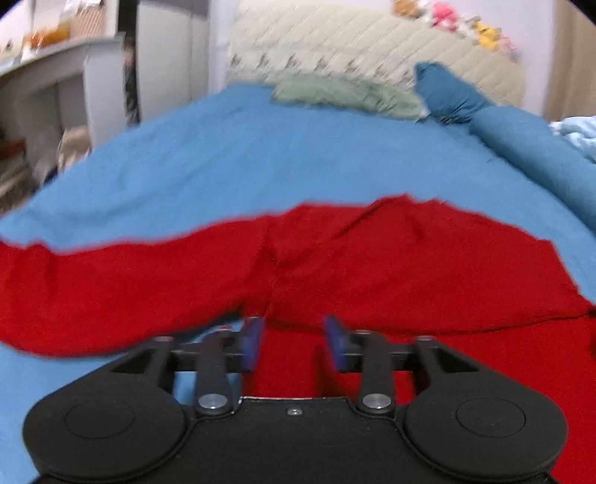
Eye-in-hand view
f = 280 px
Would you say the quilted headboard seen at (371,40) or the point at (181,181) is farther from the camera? The quilted headboard seen at (371,40).
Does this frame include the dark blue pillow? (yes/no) Yes.
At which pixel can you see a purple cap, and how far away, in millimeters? Purple cap not found.
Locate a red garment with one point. (335,261)
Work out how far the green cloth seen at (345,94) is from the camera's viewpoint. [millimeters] Approximately 943 mm.
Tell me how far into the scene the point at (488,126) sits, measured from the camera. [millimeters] Approximately 785 mm.
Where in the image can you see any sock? Not visible.
